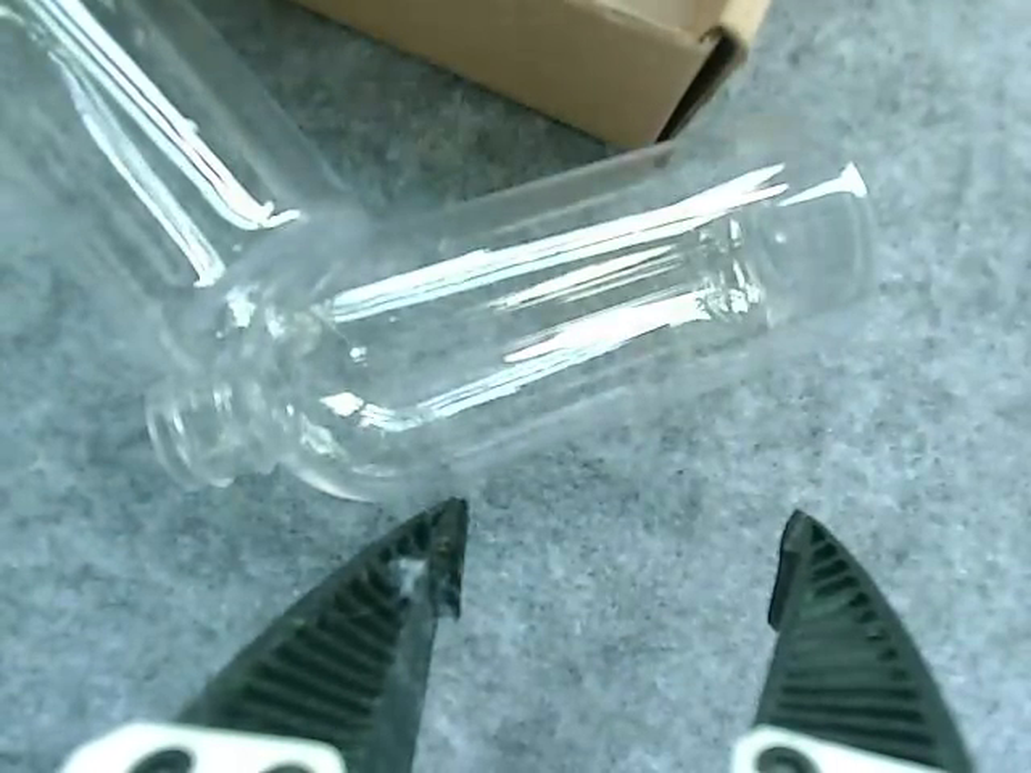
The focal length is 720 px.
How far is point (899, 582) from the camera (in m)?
0.14
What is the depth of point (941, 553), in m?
0.14
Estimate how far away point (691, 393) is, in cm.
14.1
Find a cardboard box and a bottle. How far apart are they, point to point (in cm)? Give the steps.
Cardboard box: pixel (617, 68), depth: about 11.7 cm
Bottle: pixel (421, 350), depth: about 13.5 cm
Offset in the image plane: about 5.6 cm
Depth offset = 13.5 - 11.7 = 1.8 cm
Straight-line distance = sqrt(offset in the image plane^2 + depth offset^2) = sqrt(5.6^2 + 1.8^2) = 5.9 cm
